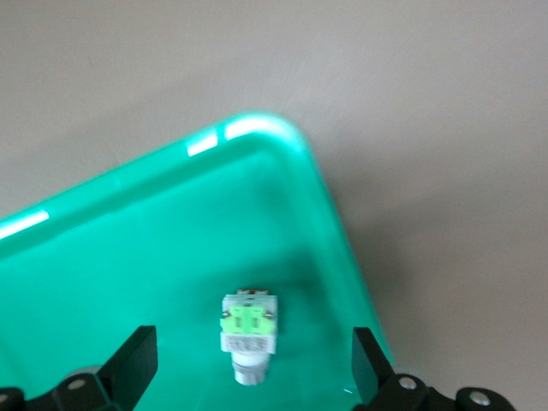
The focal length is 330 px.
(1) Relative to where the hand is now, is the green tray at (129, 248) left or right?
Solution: left
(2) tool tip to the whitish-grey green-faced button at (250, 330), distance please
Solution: 6.9 cm
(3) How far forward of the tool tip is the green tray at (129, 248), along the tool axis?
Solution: 9.2 cm
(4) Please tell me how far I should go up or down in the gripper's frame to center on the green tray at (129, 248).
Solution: 2.4 cm up
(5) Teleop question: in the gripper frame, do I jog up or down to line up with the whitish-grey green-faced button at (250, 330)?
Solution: down
